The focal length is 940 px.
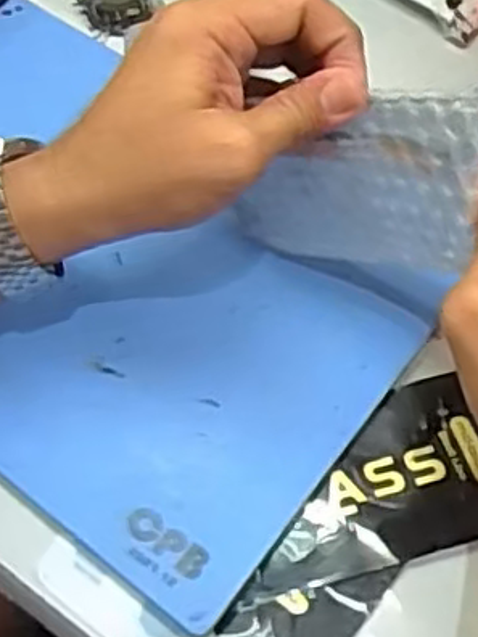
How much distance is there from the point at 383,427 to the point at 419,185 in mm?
121

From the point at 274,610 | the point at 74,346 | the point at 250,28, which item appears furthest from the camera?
the point at 74,346

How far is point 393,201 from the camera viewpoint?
0.371 m

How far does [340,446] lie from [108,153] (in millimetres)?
163

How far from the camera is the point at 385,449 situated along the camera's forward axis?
420 mm

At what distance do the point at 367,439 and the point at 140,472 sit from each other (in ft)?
0.328

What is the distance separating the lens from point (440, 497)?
0.409m

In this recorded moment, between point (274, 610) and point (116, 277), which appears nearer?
point (274, 610)

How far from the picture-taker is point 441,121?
1.119ft

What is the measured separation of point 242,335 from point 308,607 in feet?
0.398

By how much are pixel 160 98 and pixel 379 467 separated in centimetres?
18.6

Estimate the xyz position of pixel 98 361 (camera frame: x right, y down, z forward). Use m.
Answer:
(-0.064, 0.019, 0.426)

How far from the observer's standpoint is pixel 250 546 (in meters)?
0.389

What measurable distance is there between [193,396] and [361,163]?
126 millimetres

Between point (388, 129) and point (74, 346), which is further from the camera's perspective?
point (74, 346)

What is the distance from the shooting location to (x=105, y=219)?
355 millimetres

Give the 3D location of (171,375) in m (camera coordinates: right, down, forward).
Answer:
(-0.031, 0.026, 0.425)

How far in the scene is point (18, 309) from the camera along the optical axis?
1.455ft

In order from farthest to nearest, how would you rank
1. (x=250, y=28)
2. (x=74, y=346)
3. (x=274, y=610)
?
(x=74, y=346) → (x=274, y=610) → (x=250, y=28)

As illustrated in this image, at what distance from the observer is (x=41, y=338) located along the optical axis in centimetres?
43.3

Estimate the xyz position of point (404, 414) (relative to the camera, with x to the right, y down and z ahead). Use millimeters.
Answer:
(73, 42, 429)

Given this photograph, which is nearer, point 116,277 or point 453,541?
point 453,541

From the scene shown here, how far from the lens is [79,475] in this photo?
1.325ft
